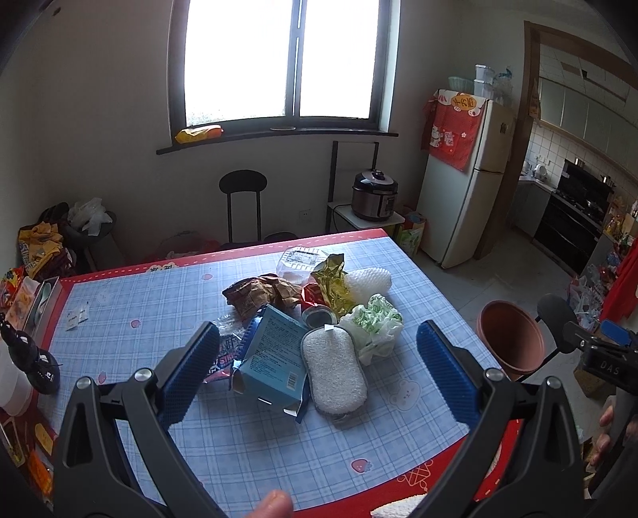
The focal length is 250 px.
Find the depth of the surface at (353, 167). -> 162 cm
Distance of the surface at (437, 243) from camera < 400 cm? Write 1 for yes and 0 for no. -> 1
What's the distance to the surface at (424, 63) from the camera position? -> 130 cm
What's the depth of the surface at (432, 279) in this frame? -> 175 cm
